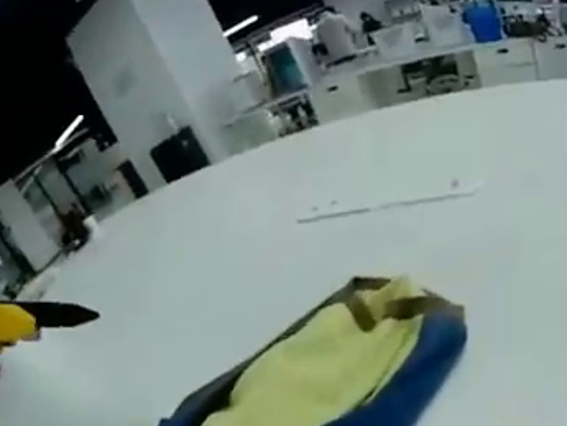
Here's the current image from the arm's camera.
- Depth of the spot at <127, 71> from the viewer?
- 113.2 inches
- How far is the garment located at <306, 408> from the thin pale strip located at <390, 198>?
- 14.4 inches
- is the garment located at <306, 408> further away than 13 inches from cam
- no
